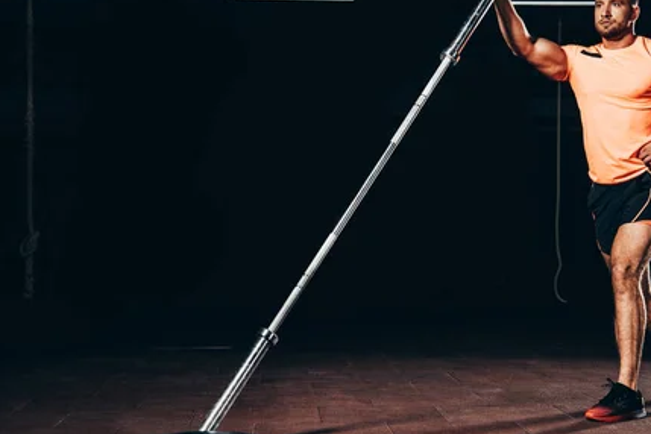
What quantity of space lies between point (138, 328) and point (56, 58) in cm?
381

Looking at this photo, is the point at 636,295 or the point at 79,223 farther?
the point at 79,223

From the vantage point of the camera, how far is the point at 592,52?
375 cm

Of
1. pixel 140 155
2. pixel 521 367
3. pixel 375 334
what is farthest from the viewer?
pixel 140 155

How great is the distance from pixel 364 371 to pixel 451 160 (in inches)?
212

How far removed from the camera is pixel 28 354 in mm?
5406

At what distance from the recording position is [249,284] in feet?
32.2

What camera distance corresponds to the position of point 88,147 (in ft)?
31.3

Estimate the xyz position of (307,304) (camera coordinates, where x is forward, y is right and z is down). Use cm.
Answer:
(909, -17, 82)

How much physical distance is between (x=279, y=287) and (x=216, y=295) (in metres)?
0.65

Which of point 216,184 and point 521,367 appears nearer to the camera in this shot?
point 521,367

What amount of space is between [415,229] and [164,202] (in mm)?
2547

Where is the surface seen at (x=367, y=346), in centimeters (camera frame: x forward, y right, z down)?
(592, 26, 80)

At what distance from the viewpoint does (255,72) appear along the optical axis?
9741 millimetres

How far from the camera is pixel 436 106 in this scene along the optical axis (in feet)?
32.2

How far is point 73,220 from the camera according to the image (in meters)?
9.73

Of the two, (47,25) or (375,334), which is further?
(47,25)

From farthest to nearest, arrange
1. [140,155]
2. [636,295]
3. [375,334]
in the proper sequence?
[140,155] > [375,334] > [636,295]

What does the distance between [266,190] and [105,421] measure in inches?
257

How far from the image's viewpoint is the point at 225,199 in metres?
9.85

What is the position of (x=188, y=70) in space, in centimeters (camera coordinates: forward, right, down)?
(951, -134, -144)

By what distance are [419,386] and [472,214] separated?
18.8 feet

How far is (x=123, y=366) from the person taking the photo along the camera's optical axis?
497 centimetres
